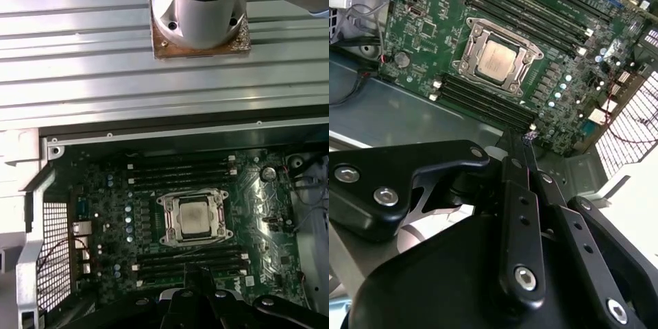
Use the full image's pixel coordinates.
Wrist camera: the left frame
The cpu cover at 167,221 to the spot at pixel 165,230, how far? Tell me briefly.
=> Somewhere around 14 mm.
The spot at pixel 33,82 closer than the spot at pixel 139,241? Answer yes or no.
=> no
What's the distance from my viewpoint to the spot at pixel 257,239? Tell me briefly.
=> Its depth is about 376 mm.
Distance of the cpu cover at 167,221 from camera < 200 mm? Answer yes or no.
=> no
